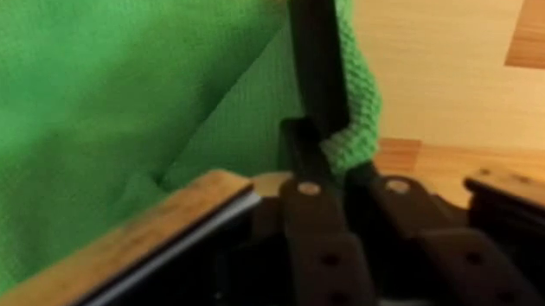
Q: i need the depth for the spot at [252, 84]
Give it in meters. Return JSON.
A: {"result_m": 0.194}
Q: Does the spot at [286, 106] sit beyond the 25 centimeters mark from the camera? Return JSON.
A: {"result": false}
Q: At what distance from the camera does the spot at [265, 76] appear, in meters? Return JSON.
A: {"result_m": 0.193}
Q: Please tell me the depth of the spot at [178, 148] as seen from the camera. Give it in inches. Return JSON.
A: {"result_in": 8.2}
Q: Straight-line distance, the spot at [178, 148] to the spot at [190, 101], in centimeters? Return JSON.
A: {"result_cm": 1.7}
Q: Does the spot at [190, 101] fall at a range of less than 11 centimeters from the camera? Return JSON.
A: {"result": false}
